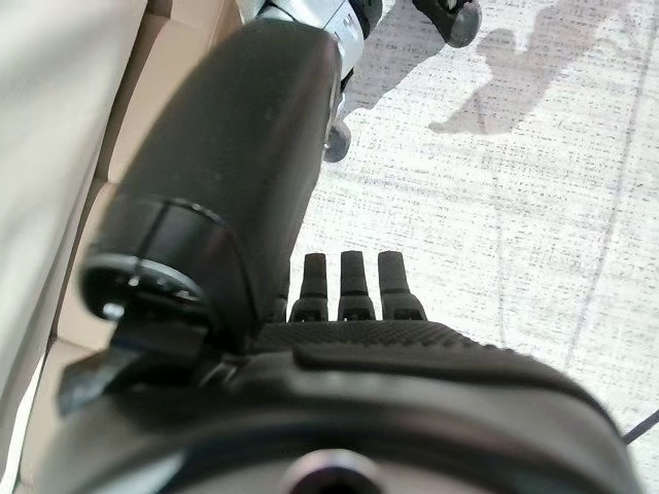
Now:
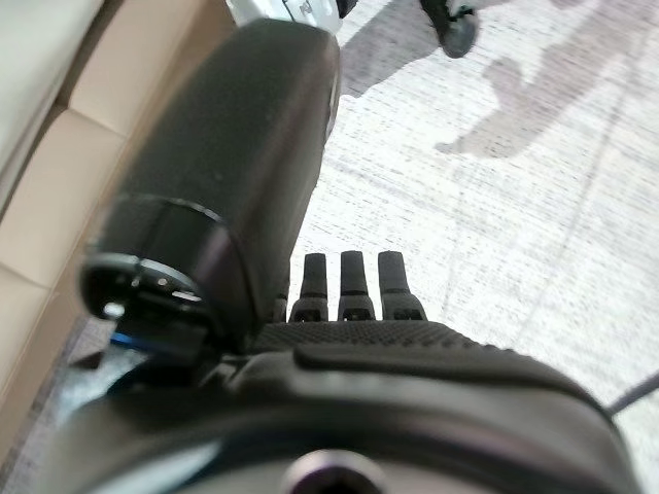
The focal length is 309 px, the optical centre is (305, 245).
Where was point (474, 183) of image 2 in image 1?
[506, 165]
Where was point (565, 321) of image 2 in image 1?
[639, 289]
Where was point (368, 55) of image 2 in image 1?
[369, 66]
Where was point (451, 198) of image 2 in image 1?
[485, 185]
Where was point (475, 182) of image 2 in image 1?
[507, 164]
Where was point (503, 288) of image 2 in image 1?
[562, 267]
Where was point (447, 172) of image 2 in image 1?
[474, 160]
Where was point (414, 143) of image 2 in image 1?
[434, 139]
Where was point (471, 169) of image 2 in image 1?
[499, 152]
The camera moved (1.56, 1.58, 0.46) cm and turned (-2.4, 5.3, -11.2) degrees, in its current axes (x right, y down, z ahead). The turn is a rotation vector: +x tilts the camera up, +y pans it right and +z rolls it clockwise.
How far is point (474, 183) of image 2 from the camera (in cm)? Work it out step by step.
Match in image 1: (506, 165)
Lens distortion: small
With the camera's turn undone = (506, 165) rotated by (2.4, -5.3, 11.2) degrees = (481, 192)
Disparity in y = 192 - 183 = 9 px, too small to triangulate
Estimated depth: about 59.2 cm
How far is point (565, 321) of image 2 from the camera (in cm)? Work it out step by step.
Match in image 1: (639, 289)
Lens distortion: small
With the camera's turn undone = (639, 289) rotated by (2.4, -5.3, 11.2) degrees = (568, 328)
Disparity in y = 328 - 321 = 7 px, too small to triangulate
Estimated depth: about 57.8 cm
